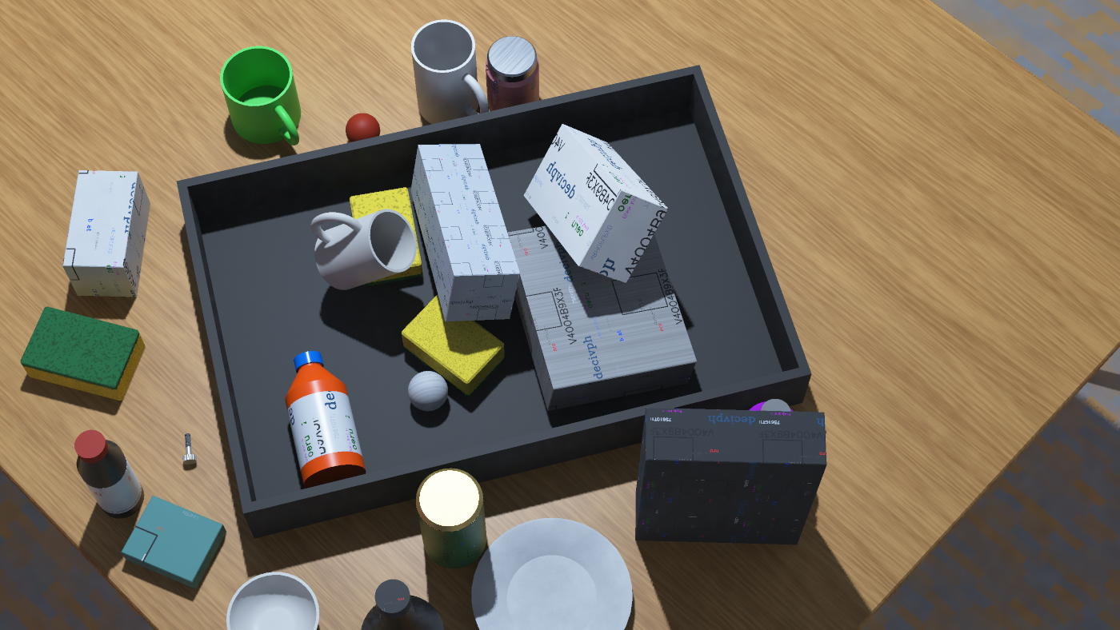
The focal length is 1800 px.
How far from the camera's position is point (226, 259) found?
2.019m

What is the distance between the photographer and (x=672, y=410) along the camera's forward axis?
1.698 meters

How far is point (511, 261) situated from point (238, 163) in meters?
0.391

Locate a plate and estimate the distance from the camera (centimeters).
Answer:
(551, 580), 185.3 centimeters

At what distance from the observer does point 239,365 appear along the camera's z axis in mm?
1960

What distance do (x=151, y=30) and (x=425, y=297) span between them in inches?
19.43

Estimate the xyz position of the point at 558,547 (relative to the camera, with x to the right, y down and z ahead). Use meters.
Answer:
(-0.002, 0.240, 1.865)

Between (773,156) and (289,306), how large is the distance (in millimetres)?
580

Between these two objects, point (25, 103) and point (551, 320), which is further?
point (25, 103)

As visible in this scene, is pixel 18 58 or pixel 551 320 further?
pixel 18 58

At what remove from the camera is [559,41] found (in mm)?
2156

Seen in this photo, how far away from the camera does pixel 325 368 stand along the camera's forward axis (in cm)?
195.9

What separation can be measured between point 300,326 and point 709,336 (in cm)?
44.9

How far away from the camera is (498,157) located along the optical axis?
81.89 inches

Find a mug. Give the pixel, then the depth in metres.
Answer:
(449,85), 2.024 metres

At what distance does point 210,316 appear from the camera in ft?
6.255

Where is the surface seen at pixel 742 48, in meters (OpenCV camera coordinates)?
(0.217, -0.318, 2.153)

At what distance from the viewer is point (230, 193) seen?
79.18 inches

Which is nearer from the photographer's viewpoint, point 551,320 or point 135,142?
point 551,320
